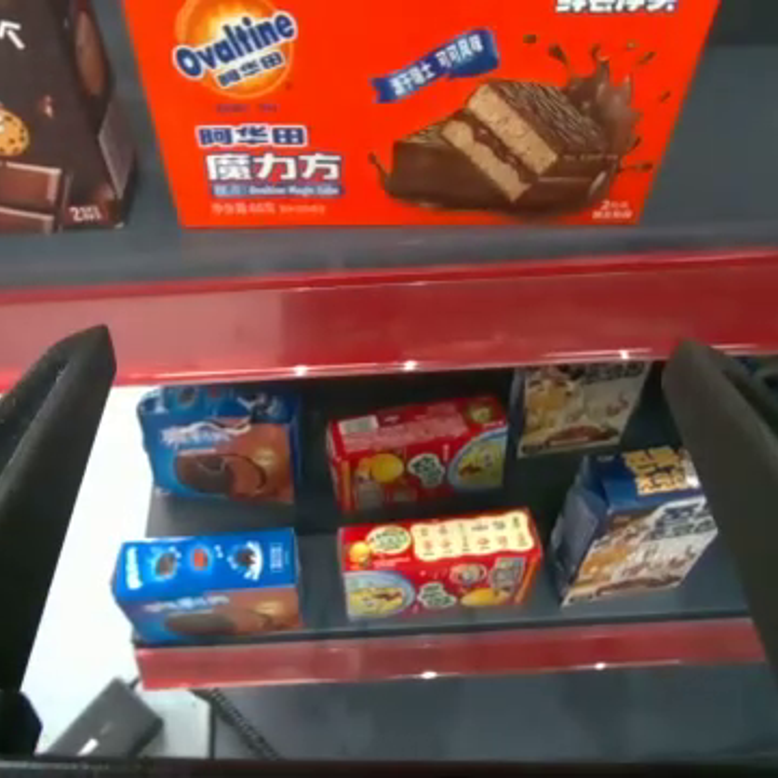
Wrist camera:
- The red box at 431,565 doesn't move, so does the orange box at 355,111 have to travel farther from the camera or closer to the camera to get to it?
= farther
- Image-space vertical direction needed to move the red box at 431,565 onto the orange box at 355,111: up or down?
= up
